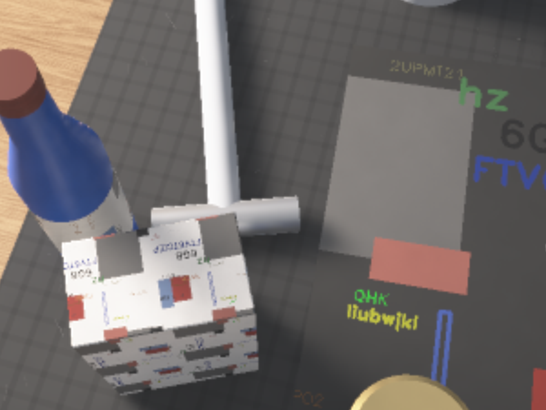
Estimate how far from the lens the hammer at (x=221, y=110) is.
Options: 7 inches | 13 inches | 24 inches
Answer: 24 inches
Give the depth of point (x=104, y=199) relative to the camera.
Options: 18 inches | 30 inches | 11 inches | 7 inches
Answer: 18 inches
Give me the range from the camera to point (x=423, y=64).
Options: 14 inches | 8 inches | 25 inches | 4 inches
Answer: 25 inches
nearer the camera? point (x=51, y=221) or point (x=288, y=297)
Options: point (x=51, y=221) | point (x=288, y=297)
Answer: point (x=51, y=221)
